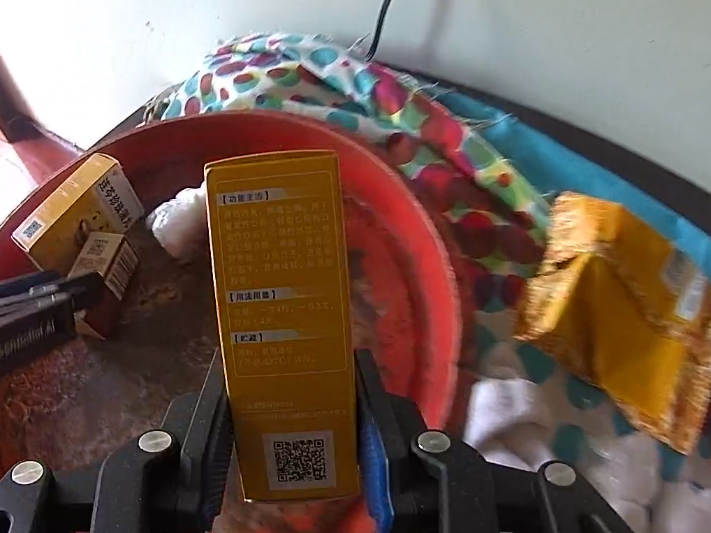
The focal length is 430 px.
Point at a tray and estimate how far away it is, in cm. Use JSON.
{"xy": [406, 224], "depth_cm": 23.4}
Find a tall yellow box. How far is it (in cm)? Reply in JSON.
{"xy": [284, 308], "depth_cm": 9.4}
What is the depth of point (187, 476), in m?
0.072
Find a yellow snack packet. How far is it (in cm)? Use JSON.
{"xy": [623, 308], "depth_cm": 16.5}
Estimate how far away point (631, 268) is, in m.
0.167
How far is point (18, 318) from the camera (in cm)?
12.8
